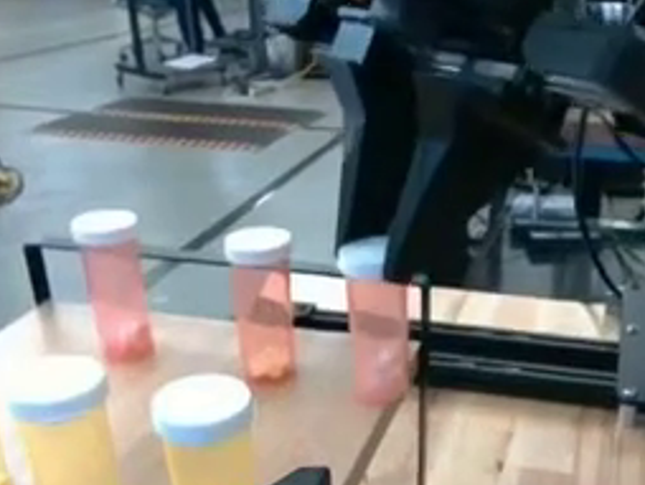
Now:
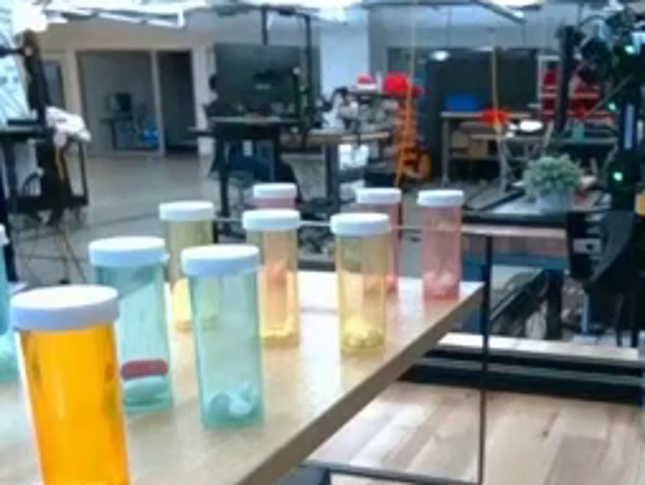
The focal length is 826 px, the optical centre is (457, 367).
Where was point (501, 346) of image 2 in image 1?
[445, 312]
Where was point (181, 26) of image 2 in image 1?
out of view
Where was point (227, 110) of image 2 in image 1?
out of view
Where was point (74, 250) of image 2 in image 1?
out of view
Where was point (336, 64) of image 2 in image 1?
out of view
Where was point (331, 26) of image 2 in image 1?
out of view
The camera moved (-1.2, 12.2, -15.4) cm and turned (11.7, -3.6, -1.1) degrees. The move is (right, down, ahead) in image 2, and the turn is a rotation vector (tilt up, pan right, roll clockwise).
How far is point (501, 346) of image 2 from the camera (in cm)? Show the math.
Same point in image 1: (445, 312)
Lens distortion: small
Corrected for the turn = (445, 312) rotated by (-11.7, 3.6, 1.1) degrees = (497, 482)
Parallax in y = 482 − 346 = 136 px
Pixels from centre = 482 − 367 = 115 px
Depth = (focal length × move down − pixels from centre × move ahead) ÷ parallax = (826 × 12.2 − 115 × (-15.4)) ÷ 136 = (10077.2 − (-1771)) ÷ 136 = 11848.2 ÷ 136 = 87.1 cm
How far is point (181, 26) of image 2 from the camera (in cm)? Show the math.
Same point in image 1: out of view, so can't triangulate
Depth by eye ≈ 471.9 cm
